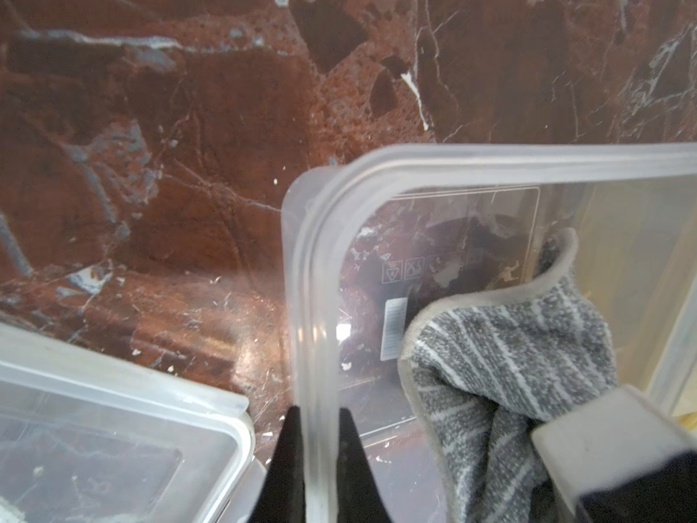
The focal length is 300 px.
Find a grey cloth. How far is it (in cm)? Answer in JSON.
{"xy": [514, 356], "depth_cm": 13.8}
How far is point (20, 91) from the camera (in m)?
0.090
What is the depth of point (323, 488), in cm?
8.6
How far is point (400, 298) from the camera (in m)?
0.167
